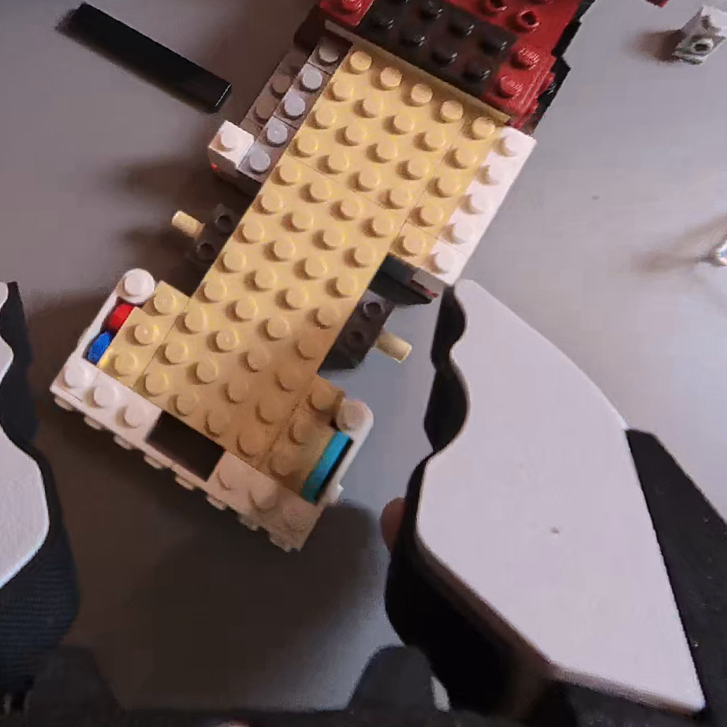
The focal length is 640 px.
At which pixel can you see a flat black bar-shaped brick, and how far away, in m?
[148,67], 0.157 m

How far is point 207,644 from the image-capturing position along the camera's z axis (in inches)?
5.83

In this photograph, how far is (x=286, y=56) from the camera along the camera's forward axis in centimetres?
16.0

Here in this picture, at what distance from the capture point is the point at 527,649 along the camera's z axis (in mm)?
68

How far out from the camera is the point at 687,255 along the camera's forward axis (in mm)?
179

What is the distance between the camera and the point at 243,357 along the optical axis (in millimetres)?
137
